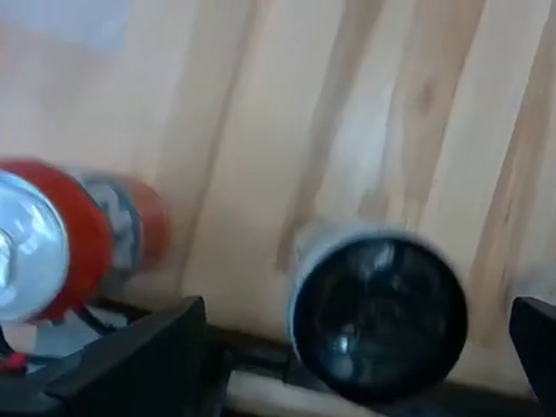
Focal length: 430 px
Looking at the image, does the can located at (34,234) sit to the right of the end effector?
No
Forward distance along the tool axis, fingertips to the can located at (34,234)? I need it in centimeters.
About 4.3 centimeters, forward only.
